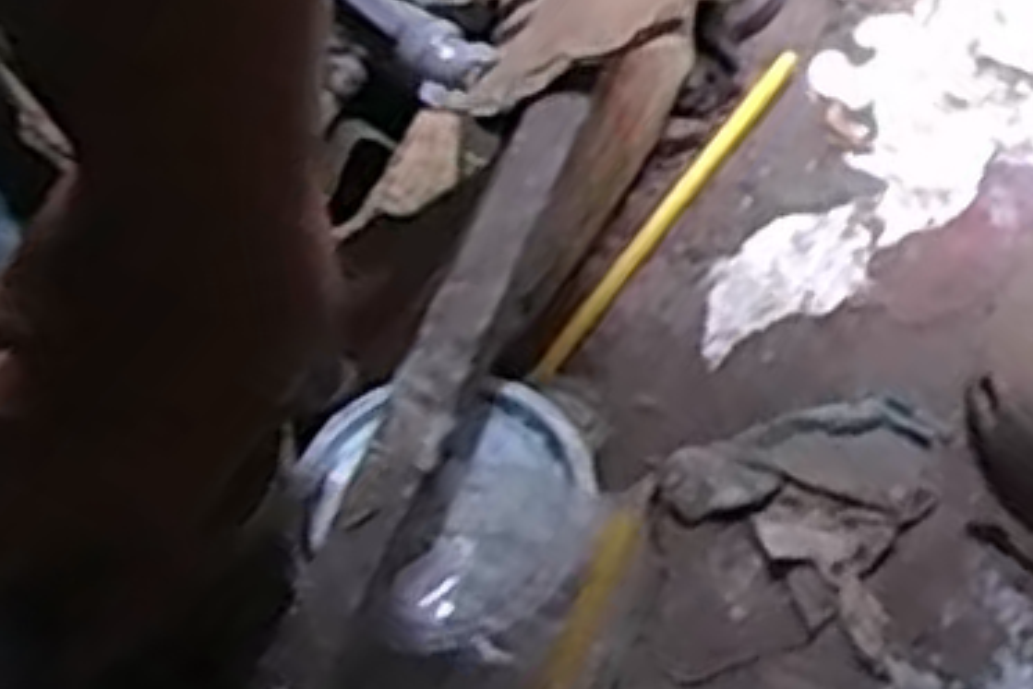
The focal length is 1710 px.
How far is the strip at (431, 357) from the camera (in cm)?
54.6
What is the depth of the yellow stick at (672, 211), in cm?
81.3
